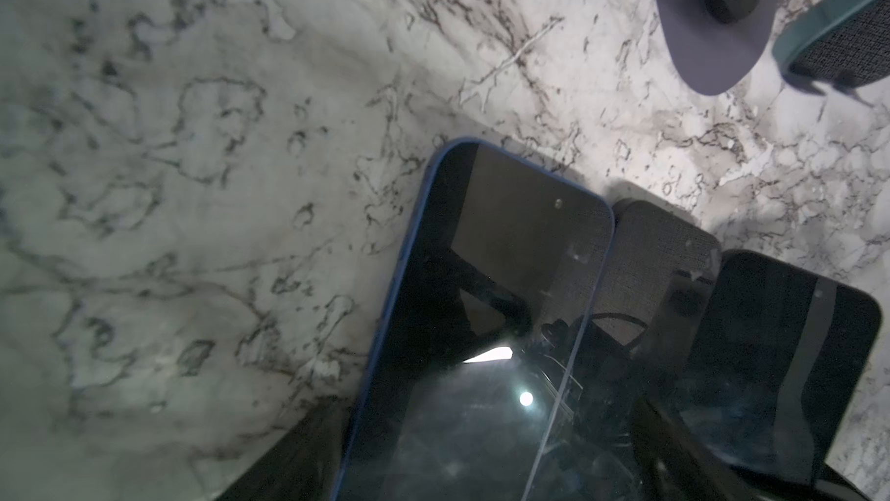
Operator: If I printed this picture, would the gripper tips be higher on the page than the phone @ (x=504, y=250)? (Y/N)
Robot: N.
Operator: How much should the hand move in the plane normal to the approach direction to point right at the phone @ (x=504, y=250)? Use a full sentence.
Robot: The in-plane displacement from the gripper axis to the phone @ (x=504, y=250) amounts to 0.8 centimetres right and 3.6 centimetres up.
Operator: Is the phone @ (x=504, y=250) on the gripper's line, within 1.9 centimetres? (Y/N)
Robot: N
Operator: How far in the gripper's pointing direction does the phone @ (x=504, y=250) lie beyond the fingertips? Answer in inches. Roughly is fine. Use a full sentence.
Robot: In the gripper's forward direction, the gap from the tips to the phone @ (x=504, y=250) measures 1 inch.
